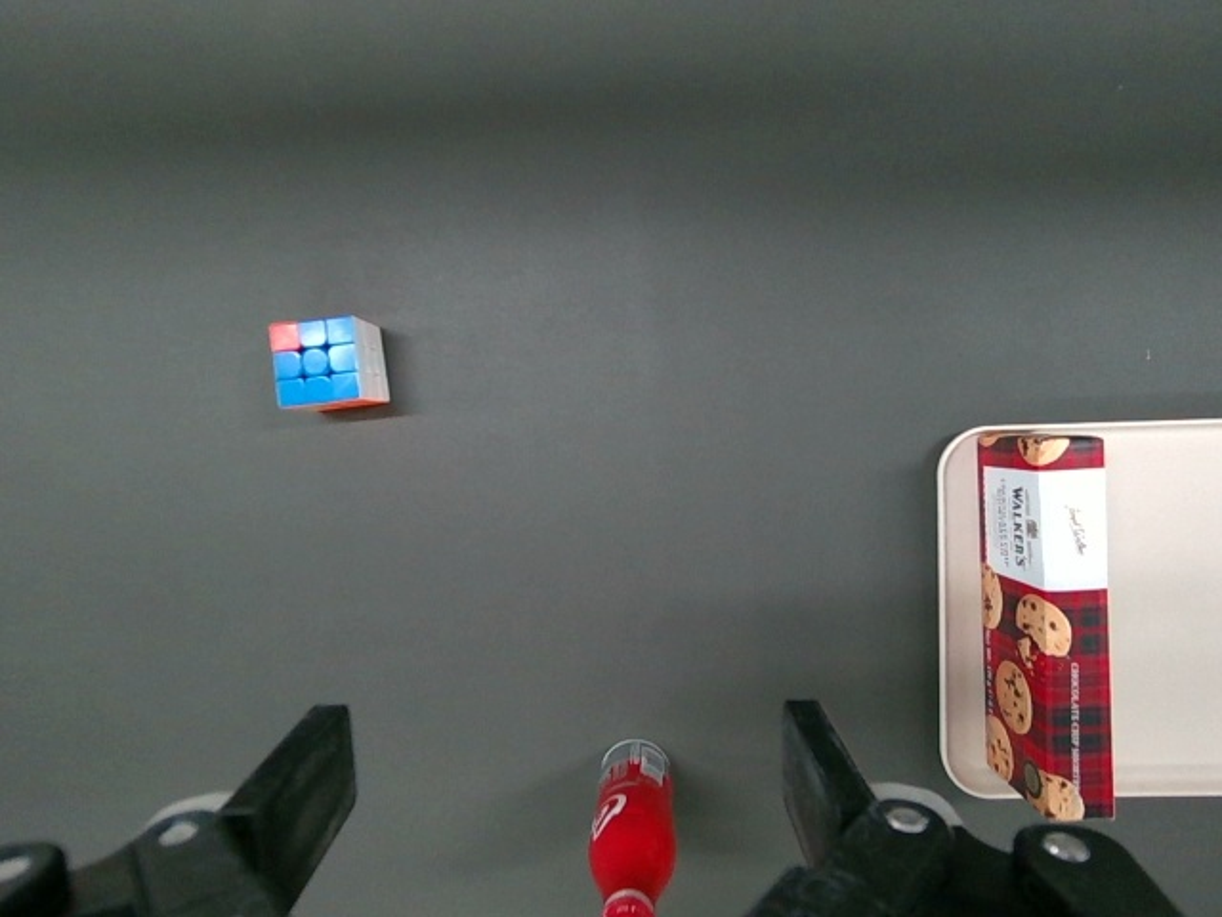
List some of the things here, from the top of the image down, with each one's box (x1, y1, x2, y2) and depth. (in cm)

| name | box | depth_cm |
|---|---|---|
| Rubik's cube | [269, 315, 390, 411] | 48.2 |
| white tray | [938, 420, 1222, 799] | 52.2 |
| red cookie box | [978, 434, 1115, 821] | 44.4 |
| red bottle | [588, 739, 676, 917] | 40.6 |

